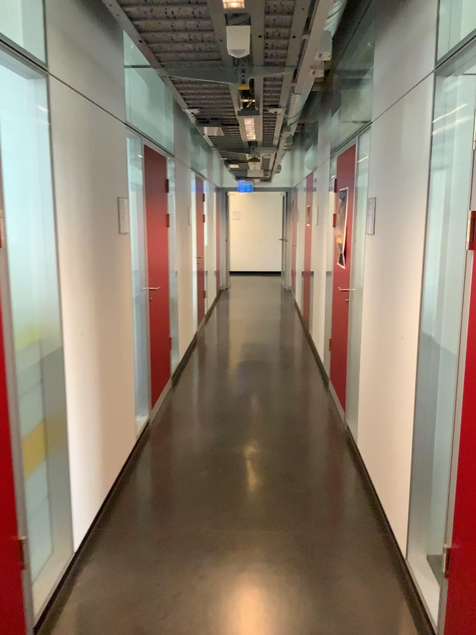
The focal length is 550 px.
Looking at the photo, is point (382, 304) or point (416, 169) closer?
point (416, 169)

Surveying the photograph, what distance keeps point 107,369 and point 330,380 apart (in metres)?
2.40

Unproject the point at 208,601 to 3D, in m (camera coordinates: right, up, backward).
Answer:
(-0.12, -1.19, -2.33)

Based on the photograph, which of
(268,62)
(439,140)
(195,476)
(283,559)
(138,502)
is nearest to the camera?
(439,140)

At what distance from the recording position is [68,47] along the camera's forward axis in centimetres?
239

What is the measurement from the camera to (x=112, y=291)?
3214 millimetres

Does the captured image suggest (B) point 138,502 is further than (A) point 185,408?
No

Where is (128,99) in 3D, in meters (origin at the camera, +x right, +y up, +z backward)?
(-0.67, 1.33, -3.37)

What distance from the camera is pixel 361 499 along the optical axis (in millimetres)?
3164

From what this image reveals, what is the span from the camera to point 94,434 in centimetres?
279

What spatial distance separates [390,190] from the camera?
2788 mm

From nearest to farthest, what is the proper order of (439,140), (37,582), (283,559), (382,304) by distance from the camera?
(37,582)
(439,140)
(283,559)
(382,304)

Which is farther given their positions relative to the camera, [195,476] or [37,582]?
[195,476]

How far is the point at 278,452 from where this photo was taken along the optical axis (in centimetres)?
379

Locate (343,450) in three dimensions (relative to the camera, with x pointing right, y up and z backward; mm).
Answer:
(724, -908, -3799)

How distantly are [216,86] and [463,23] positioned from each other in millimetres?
1328

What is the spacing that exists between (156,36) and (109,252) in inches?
48.4

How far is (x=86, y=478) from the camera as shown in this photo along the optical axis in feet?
8.88

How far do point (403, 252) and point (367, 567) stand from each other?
4.76 ft

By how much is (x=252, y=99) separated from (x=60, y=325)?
1.71 metres

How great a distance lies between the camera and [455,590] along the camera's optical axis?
177cm

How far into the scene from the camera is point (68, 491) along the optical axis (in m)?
2.54

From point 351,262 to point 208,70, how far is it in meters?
1.71
